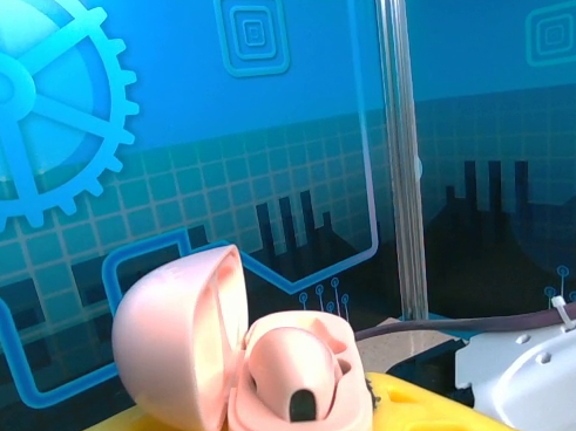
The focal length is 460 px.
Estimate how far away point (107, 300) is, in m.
0.549
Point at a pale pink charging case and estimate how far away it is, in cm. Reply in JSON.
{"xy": [183, 341], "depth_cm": 5.6}
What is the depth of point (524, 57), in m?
0.652
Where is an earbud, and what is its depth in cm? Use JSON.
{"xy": [292, 367], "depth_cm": 6.0}
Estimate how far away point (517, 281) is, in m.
0.758
